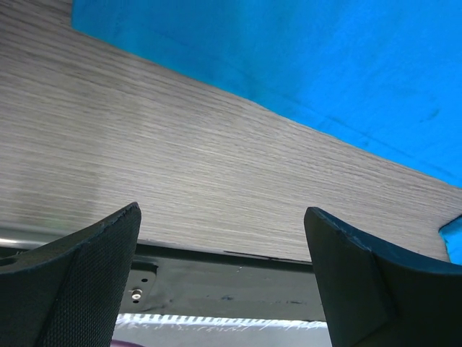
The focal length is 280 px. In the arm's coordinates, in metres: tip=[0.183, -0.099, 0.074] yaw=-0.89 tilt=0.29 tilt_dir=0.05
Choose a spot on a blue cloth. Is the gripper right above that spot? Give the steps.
Blue cloth: pixel (364, 71)
Spot straight below the gripper: (210, 146)
Error right in the picture: about 0.101 m
Error up in the picture: about 0.048 m
Picture right, in the arm's axes = (cos(yaw), sin(yaw)) = (cos(-0.89), sin(-0.89)) = (0.629, -0.777)
Picture up, in the arm's axes = (-sin(yaw), cos(yaw)) = (0.777, 0.629)
Move = error right * picture right + error up * picture up = 0.101 * (0.629, -0.777) + 0.048 * (0.777, 0.629) = (0.101, -0.048) m
Target = tip + move = (0.183, -0.099) + (0.101, -0.048) = (0.284, -0.147) m
Distance to move = sqrt(0.101^2 + (-0.048)^2) = 0.112 m
Lined up (within 0.02 m)? 0.112 >= 0.02, so no
